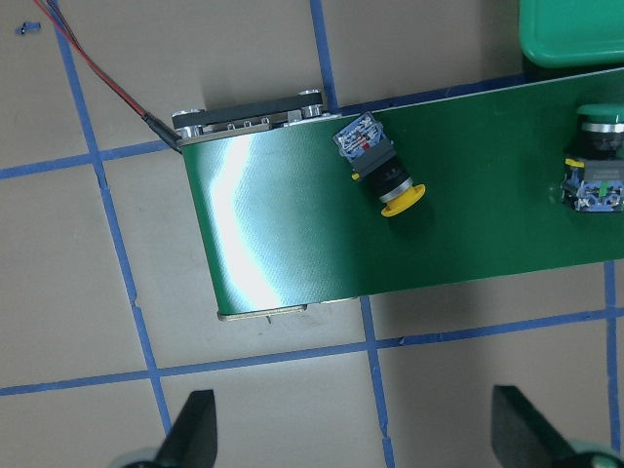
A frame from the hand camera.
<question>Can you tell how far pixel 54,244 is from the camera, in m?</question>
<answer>About 0.470 metres.</answer>
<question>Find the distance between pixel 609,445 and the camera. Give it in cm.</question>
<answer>About 48.2 centimetres.</answer>
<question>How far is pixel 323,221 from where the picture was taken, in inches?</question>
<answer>About 14.7 inches.</answer>
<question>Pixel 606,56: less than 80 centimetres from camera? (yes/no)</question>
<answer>Yes.</answer>
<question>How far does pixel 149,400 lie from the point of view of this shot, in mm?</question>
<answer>About 504 millimetres.</answer>
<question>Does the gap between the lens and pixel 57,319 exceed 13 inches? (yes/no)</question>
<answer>Yes.</answer>
